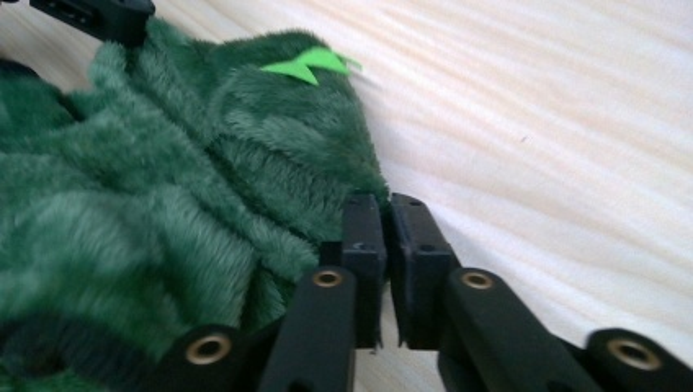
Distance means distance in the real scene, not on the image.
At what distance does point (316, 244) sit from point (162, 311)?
44 mm

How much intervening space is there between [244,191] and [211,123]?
0.028 m

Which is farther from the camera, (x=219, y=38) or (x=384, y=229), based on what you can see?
(x=219, y=38)

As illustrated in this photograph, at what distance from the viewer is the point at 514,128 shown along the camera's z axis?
0.157 metres

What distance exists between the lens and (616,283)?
0.124 m

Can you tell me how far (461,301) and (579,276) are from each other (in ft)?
0.297

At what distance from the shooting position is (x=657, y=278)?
4.89 inches

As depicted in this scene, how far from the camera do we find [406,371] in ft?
0.381

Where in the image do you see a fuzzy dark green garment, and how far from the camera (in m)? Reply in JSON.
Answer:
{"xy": [165, 187], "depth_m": 0.106}

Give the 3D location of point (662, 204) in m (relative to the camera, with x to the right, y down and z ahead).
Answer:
(0.123, 0.004, 0.137)

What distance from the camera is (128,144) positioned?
0.118 meters

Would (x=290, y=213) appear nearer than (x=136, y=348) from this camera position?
No

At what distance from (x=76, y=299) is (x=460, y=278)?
3.17 inches

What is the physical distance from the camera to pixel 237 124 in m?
0.109

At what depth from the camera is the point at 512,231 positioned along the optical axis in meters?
0.136

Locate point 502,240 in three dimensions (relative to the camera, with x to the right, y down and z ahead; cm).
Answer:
(5.9, 1.7, 13.4)

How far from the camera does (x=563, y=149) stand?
0.494 feet

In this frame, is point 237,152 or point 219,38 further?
point 219,38
